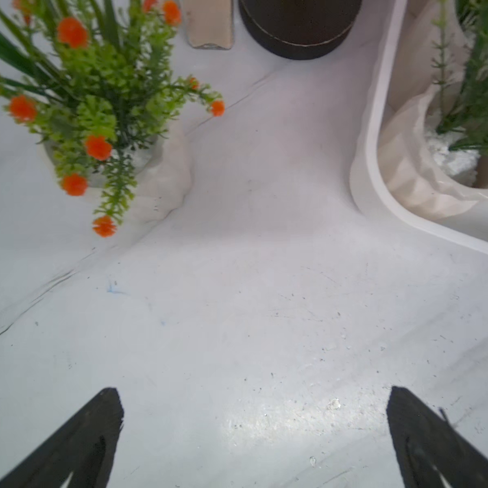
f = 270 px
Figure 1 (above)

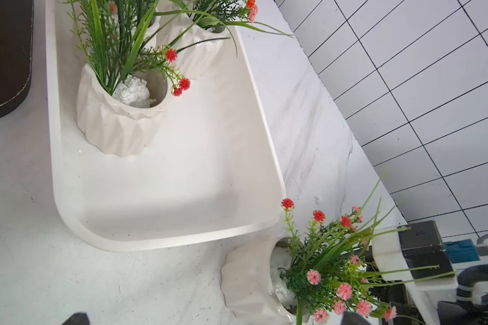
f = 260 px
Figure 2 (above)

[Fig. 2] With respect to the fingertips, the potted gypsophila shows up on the left side of the frame.
